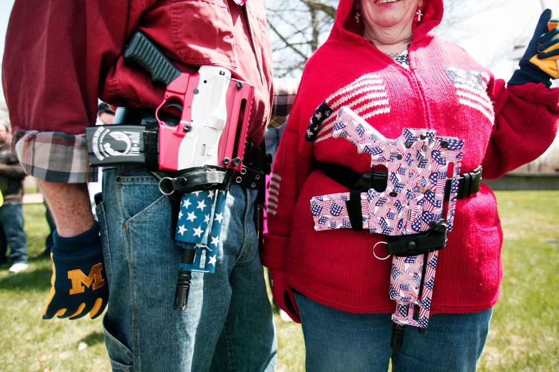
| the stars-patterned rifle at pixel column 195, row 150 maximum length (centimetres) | 53.2 |
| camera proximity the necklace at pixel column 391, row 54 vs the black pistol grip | black pistol grip |
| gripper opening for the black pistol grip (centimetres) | 4.4 |
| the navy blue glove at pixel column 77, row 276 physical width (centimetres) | 10.2 |
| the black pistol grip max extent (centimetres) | 10.6 |
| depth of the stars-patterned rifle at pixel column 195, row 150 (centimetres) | 85.4 |
